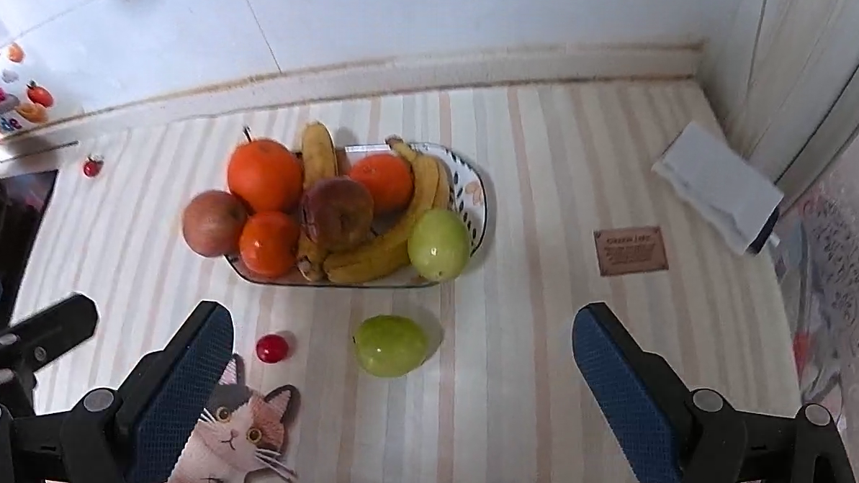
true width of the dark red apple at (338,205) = 6 centimetres
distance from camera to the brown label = 39 centimetres
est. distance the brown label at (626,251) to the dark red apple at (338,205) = 28 centimetres
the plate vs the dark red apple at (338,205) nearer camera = the dark red apple
